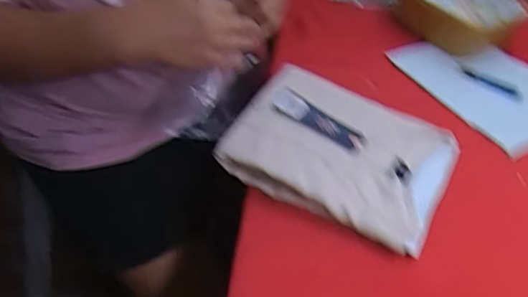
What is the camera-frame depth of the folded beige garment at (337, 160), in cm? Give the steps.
Edge pixels: (239, 116), (440, 201)
True span across the line of sight ≈ 27.3 cm
Span in pixels = √((440 - 239)² + (201 - 116)²) = 218 px
Focal length ≈ 540 px
Distance = focal length × true span / span in pixels = 540 × 27.3 / 218 = 67.6 cm
